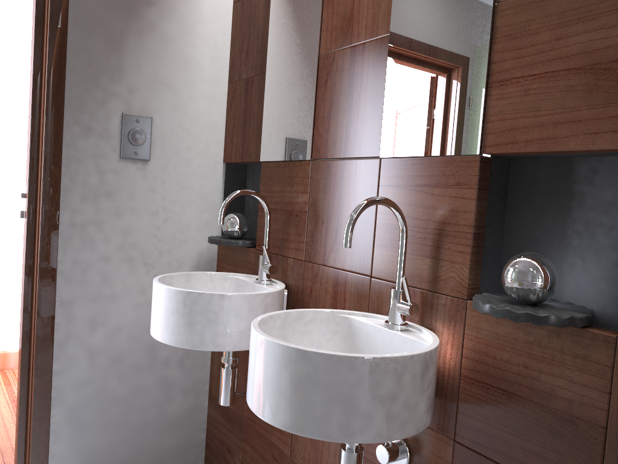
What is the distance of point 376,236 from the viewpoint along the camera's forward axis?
1.42 m

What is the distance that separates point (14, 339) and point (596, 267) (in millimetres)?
3249

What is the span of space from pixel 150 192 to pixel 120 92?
376mm

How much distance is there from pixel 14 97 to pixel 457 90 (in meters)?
2.84

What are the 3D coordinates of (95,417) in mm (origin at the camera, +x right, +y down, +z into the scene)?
(-793, 686, 1984)

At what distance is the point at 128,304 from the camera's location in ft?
6.62

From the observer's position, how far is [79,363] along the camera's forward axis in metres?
1.93

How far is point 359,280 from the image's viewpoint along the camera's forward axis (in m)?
1.47

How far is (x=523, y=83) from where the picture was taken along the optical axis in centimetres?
108

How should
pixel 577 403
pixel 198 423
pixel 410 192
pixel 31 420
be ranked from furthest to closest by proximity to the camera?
pixel 198 423
pixel 31 420
pixel 410 192
pixel 577 403

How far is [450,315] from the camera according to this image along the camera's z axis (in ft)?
3.98

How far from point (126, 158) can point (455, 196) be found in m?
1.26

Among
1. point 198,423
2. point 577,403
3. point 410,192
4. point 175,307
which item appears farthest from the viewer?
point 198,423

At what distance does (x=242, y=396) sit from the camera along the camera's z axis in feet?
5.85

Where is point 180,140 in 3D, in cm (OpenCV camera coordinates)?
(-50, -35, 207)

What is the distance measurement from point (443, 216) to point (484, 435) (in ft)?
1.58

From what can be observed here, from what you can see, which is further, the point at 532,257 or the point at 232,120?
the point at 232,120

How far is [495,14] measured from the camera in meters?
1.14

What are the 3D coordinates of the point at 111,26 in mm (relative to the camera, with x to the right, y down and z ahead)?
(-697, -725, 1893)

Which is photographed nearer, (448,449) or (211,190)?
(448,449)

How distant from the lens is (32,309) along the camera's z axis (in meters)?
1.89

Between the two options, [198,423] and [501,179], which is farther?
[198,423]

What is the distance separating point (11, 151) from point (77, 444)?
6.34 feet
